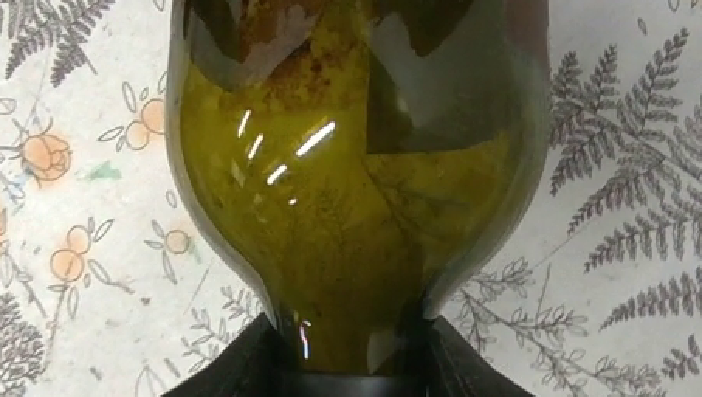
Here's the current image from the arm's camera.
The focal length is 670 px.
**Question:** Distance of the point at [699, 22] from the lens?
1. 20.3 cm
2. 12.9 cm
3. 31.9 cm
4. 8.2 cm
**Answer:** 1

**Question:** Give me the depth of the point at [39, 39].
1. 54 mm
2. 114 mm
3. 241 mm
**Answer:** 3

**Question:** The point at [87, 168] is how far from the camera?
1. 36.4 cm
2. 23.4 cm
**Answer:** 2

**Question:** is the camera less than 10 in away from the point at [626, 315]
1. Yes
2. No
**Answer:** 1

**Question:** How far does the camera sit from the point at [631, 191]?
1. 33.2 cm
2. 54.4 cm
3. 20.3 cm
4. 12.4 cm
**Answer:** 3

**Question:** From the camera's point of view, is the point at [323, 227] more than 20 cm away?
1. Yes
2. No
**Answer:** 2

